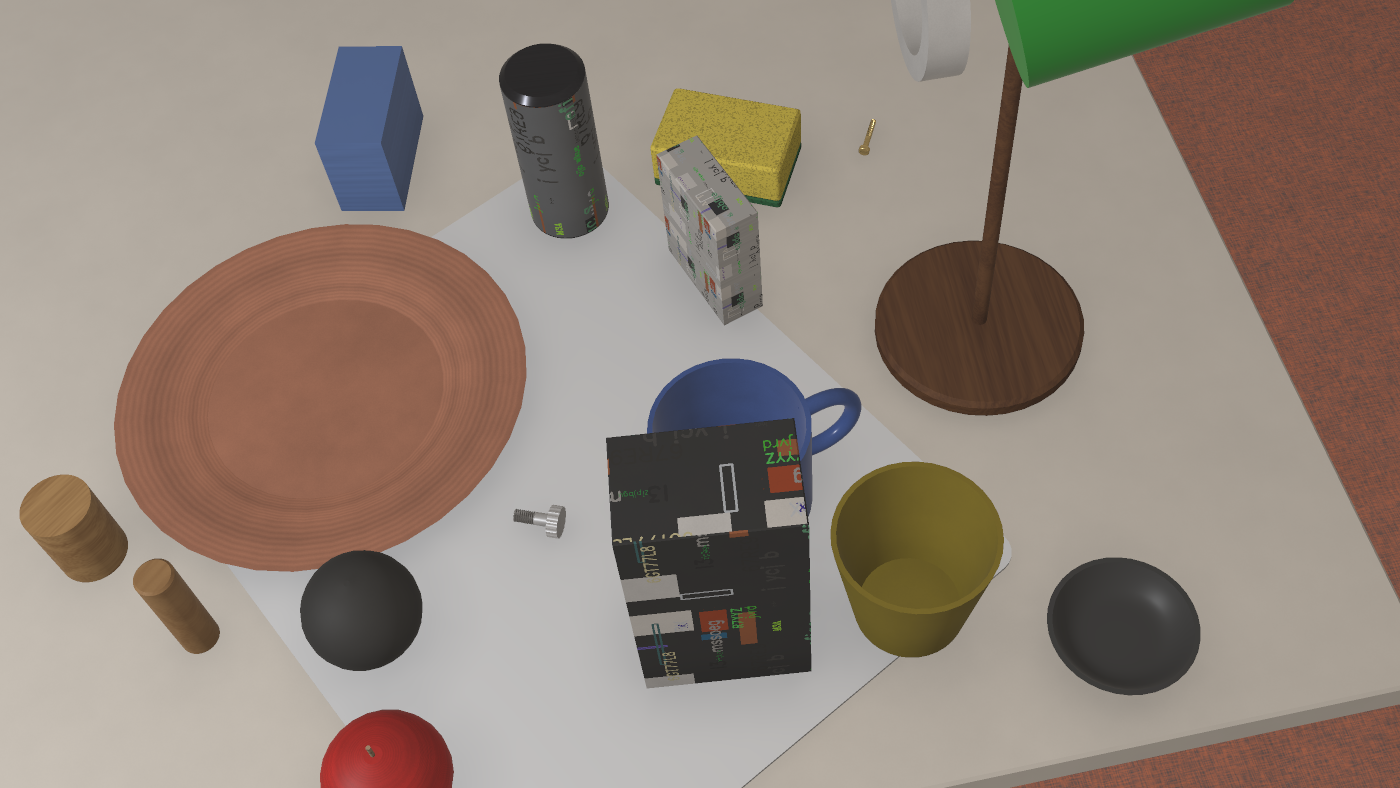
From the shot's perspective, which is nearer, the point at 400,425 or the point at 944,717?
the point at 944,717

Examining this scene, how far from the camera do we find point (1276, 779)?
64.06 inches

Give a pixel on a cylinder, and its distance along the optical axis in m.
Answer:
(73, 528), 0.888 m

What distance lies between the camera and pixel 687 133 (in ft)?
3.434

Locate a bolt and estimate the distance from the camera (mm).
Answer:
(544, 519), 918 mm

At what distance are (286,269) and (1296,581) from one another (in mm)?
657

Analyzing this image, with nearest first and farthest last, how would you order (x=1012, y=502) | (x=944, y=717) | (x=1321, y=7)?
1. (x=944, y=717)
2. (x=1012, y=502)
3. (x=1321, y=7)

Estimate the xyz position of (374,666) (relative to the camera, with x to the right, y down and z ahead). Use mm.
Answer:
(-178, 149, 858)

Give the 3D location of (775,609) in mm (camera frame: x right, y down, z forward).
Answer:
(39, 110, 798)

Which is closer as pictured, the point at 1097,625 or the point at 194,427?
the point at 1097,625

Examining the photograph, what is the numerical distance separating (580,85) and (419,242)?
0.169 meters

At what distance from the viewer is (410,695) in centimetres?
87.7

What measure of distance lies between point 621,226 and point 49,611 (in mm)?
429

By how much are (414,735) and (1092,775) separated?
1032 millimetres

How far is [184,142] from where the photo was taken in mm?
1125

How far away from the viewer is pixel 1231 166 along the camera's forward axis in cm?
207.8

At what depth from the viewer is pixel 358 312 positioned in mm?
1023

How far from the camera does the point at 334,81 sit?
3.451 feet

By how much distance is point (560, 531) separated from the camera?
0.922 metres
